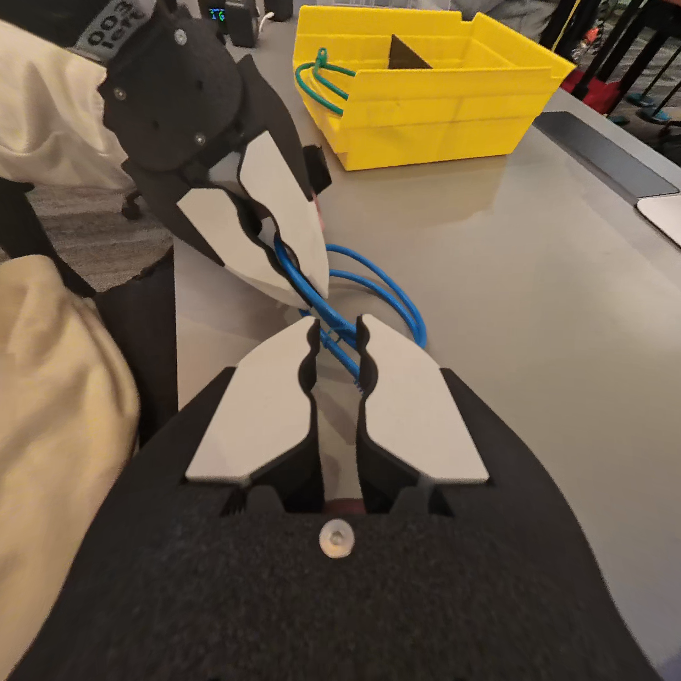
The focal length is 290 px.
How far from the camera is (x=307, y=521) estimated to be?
0.169 ft

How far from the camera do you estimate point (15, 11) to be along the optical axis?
86 millimetres

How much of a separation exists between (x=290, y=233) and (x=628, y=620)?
29.2 cm

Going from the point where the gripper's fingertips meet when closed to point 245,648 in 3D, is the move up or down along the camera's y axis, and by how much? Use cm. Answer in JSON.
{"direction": "down", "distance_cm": 5.1}

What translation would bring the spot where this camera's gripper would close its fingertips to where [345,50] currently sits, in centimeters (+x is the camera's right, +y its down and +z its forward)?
(0.8, -40.9, 26.9)

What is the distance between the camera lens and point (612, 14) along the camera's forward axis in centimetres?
316.3

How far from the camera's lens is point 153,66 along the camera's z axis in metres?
0.139

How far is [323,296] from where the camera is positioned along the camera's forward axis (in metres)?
0.179

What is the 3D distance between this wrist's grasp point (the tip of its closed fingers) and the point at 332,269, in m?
0.150

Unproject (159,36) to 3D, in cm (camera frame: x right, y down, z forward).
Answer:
(-8.6, -14.4, 13.6)

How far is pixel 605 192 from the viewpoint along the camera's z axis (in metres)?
0.403

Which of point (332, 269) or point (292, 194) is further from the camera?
point (332, 269)

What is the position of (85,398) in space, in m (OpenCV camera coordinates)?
(-0.196, 0.044, 0.219)

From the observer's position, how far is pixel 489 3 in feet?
2.668

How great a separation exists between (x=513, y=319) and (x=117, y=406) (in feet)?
1.150

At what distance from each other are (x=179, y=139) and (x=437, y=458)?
0.186 m

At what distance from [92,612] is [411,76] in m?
0.411

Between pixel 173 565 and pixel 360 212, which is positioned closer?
pixel 173 565

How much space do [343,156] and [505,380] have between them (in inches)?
12.51

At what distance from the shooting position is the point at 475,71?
306 millimetres

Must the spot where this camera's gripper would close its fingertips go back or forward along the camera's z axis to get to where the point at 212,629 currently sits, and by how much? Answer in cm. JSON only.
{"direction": "back", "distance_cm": 10.4}

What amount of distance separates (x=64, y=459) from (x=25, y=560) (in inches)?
2.17

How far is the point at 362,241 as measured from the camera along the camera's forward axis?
305 mm

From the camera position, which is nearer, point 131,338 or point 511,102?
point 131,338

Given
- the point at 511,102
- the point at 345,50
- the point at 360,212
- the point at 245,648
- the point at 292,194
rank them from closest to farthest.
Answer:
1. the point at 245,648
2. the point at 292,194
3. the point at 360,212
4. the point at 511,102
5. the point at 345,50

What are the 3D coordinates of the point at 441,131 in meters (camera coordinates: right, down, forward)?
(0.125, -0.261, 0.356)

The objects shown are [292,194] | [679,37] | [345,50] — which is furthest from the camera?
[679,37]
